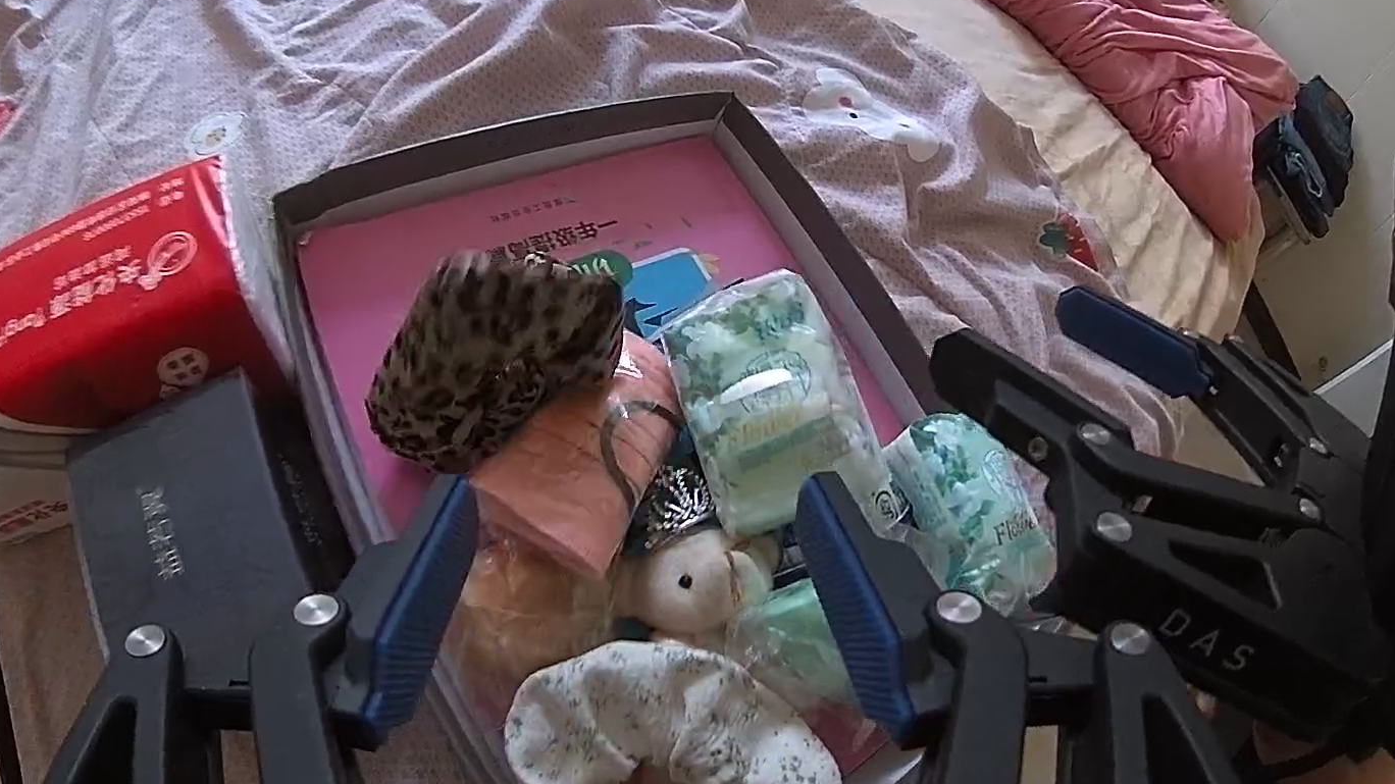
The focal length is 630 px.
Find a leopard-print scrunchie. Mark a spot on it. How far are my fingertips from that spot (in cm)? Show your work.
Where the fingertips would meet: pixel (641, 485), depth ≈ 13.1 cm
Leopard-print scrunchie: pixel (496, 364), depth ≈ 16.5 cm
Ahead = object depth - fingertip depth = 16.5 - 13.1 = 3.4 cm
Right of the fingertips ≈ -3.9 cm
Down from the fingertips ≈ -2.4 cm
Distance = sqrt(ahead^2 + right^2 + down^2) = sqrt(3.4^2 + (-3.9)^2 + (-2.4)^2) = 5.7 cm
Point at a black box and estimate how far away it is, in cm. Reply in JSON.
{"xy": [169, 518], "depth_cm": 12.7}
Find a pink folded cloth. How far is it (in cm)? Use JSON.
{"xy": [587, 476], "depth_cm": 17.0}
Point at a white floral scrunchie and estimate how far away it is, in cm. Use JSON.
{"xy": [680, 772], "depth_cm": 13.1}
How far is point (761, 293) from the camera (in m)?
0.211
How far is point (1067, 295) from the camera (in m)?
0.170
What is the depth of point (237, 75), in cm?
27.4
